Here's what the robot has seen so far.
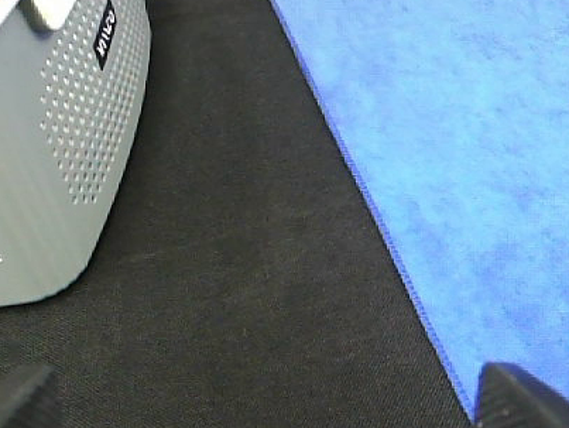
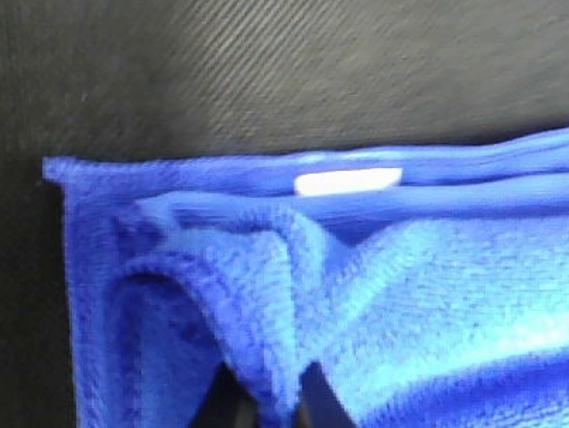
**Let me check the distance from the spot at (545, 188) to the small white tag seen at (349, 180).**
~5.4cm

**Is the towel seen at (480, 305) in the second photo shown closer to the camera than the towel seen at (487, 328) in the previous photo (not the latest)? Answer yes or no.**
yes

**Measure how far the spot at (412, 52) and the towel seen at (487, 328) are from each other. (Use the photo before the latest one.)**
~27.0cm

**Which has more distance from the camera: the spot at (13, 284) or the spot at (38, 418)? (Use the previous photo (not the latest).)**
the spot at (13, 284)

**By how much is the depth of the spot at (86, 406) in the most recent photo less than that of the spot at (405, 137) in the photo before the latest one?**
38.6cm

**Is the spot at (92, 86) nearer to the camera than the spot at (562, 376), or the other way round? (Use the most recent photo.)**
the spot at (92, 86)

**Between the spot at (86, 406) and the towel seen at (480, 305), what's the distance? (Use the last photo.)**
~8.9cm

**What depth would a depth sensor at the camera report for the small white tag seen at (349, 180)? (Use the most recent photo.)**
~16.2cm

